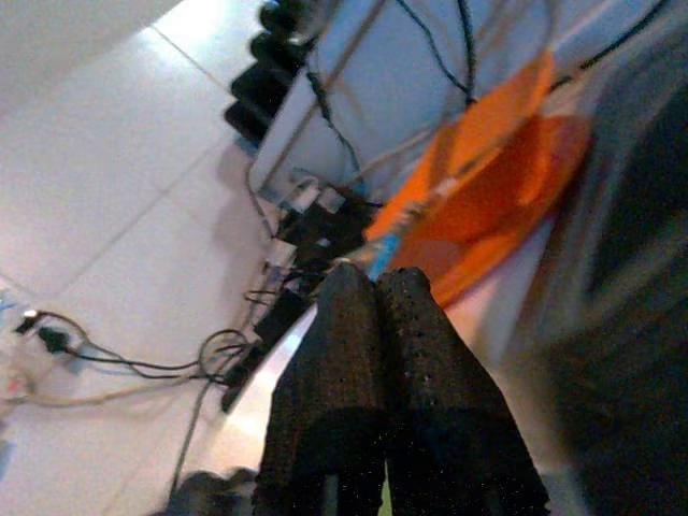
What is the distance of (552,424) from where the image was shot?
7.12 inches

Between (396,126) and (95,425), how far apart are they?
656 millimetres

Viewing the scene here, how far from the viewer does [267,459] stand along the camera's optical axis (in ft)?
0.199

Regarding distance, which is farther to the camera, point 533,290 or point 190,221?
point 190,221

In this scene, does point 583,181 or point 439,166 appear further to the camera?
point 439,166

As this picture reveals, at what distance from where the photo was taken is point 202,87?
35.33 inches

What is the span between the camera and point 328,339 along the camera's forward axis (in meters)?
0.068

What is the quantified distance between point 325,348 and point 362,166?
0.619 m

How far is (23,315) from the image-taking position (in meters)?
0.675

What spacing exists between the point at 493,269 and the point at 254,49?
55.6cm

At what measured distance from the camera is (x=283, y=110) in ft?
2.108

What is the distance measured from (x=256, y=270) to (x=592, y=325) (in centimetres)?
69.4

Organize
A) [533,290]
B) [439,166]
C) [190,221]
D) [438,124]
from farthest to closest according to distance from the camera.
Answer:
[190,221]
[438,124]
[439,166]
[533,290]

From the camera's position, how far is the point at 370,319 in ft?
0.243

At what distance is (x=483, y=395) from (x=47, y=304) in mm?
815

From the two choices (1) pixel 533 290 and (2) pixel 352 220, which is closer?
(1) pixel 533 290

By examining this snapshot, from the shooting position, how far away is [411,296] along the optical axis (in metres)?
0.079

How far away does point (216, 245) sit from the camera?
32.55 inches

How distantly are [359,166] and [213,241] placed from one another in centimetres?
33.5

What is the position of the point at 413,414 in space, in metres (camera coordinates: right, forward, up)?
(0.010, 0.061, -0.023)

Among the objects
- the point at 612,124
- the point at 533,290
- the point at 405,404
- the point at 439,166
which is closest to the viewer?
the point at 405,404

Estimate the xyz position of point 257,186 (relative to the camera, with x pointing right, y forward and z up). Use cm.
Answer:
(-17.2, 85.7, 13.2)

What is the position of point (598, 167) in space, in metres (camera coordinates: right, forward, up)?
(0.166, 0.279, 0.056)
